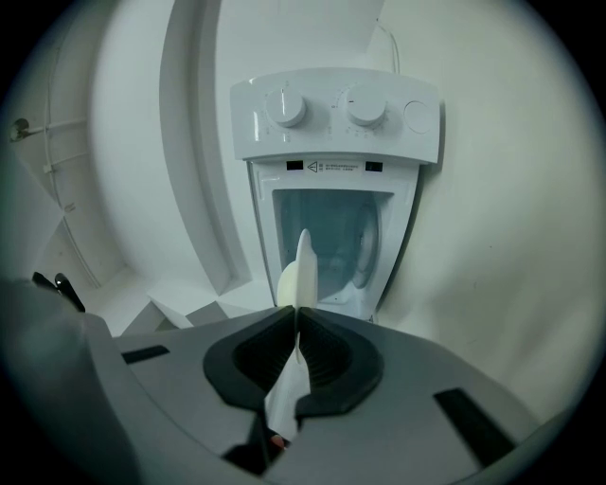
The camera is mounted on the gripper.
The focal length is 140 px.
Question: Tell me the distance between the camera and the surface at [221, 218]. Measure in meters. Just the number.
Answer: 0.660

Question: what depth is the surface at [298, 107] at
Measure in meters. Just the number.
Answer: 0.109

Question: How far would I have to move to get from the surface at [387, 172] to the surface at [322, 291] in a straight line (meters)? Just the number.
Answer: 0.347

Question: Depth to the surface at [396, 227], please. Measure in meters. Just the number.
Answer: 0.196

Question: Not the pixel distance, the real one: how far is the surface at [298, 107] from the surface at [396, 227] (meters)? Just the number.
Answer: 0.203

